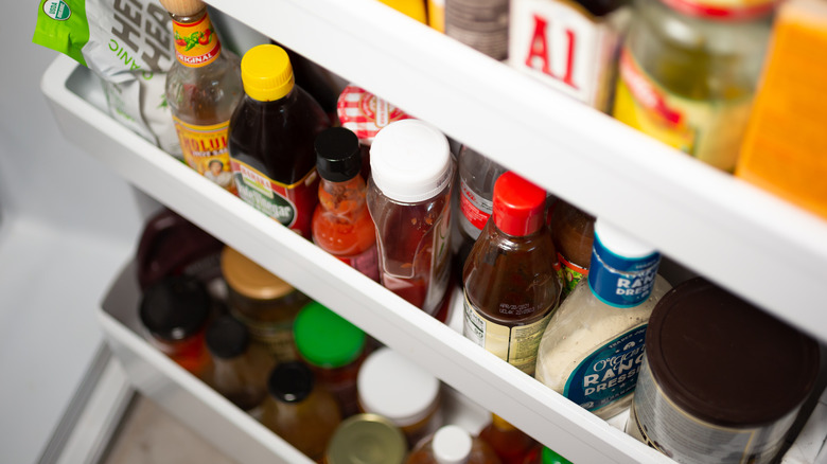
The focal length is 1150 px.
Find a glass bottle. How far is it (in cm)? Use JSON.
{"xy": [512, 275], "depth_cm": 75.7}
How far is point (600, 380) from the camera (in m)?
0.77
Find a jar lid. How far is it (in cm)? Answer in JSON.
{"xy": [726, 356], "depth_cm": 69.7}
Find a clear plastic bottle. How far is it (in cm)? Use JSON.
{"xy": [412, 213], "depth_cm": 79.0}
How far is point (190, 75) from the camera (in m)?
0.84
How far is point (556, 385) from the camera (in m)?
0.78
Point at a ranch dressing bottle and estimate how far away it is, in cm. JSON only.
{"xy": [603, 324], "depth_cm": 74.8}
